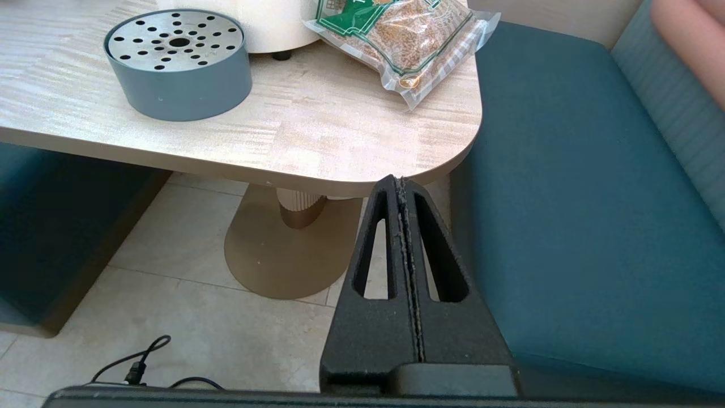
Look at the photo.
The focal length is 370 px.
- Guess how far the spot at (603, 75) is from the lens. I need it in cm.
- about 101.1 cm
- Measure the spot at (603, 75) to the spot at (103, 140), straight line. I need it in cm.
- about 117.6 cm
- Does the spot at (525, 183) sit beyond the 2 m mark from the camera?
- no
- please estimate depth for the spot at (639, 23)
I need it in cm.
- about 112.8 cm
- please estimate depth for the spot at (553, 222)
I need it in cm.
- about 65.7 cm
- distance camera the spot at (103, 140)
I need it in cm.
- about 30.9 cm
